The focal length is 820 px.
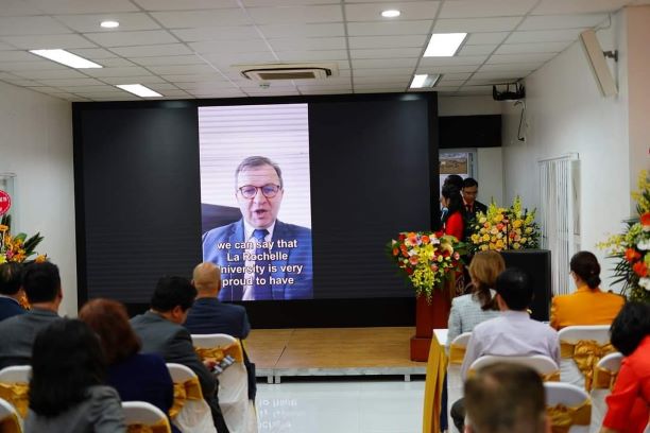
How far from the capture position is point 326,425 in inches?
245

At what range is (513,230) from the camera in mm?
8617

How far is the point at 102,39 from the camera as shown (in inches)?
258

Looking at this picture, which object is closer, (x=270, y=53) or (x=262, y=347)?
(x=270, y=53)

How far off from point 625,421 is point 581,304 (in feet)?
5.17

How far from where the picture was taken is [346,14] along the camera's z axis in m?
5.88

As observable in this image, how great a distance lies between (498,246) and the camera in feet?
27.7

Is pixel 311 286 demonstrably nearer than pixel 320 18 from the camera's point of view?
No

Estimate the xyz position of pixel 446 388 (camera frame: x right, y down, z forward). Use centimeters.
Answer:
(76, 107, 507)

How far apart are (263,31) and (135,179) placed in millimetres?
4445

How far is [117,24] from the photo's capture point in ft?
19.8

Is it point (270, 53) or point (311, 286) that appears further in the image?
point (311, 286)

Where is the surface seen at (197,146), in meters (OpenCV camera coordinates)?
(-1.61, -0.87, 10.24)

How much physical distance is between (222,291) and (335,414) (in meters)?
3.96

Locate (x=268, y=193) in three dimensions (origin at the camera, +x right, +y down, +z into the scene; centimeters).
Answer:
(-70, -28, 1011)

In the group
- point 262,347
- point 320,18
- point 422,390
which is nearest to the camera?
point 320,18

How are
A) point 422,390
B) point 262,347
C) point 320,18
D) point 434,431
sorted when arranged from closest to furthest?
point 434,431 < point 320,18 < point 422,390 < point 262,347

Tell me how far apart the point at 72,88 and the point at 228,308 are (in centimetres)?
537

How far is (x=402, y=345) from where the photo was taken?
8.62m

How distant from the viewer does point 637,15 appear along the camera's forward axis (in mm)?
5820

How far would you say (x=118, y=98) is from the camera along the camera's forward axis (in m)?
10.1

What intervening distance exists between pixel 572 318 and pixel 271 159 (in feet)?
20.1

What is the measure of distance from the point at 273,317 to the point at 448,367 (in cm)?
584
